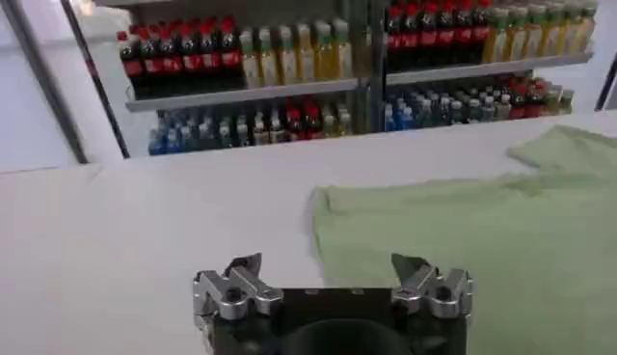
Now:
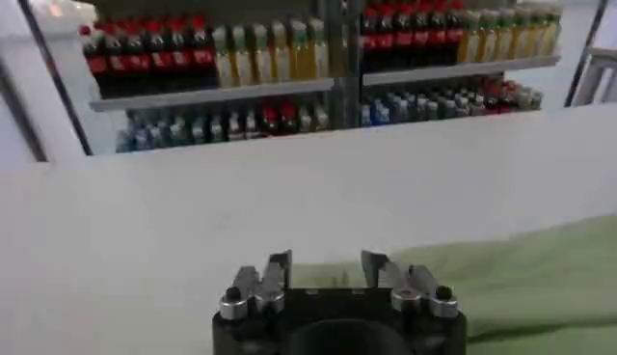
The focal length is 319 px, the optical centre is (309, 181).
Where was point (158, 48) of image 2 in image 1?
[188, 51]
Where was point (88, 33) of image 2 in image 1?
[124, 38]
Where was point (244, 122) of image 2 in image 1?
[269, 121]
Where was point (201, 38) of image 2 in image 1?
[229, 40]
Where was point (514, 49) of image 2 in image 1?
[543, 47]
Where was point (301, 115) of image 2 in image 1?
[324, 114]
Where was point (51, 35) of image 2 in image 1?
[90, 39]
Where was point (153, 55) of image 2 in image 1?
[184, 58]
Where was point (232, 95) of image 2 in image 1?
[258, 95]
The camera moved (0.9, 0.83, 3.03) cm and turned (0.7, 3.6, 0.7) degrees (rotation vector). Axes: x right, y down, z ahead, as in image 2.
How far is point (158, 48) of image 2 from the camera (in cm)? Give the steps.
Match in image 1: (188, 51)
Lens distortion: small
Corrected for the turn = (188, 51) rotated by (-0.7, -3.6, -0.7) degrees = (164, 54)
Parallax in x = 164 - 158 = 6 px, too small to triangulate
Depth ~ 109.9 cm
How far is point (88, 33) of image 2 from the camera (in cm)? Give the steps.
Match in image 1: (124, 38)
Lens distortion: small
Corrected for the turn = (124, 38) rotated by (-0.7, -3.6, -0.7) degrees = (95, 40)
Parallax in x = 95 - 88 = 7 px, too small to triangulate
Depth ~ 107.0 cm
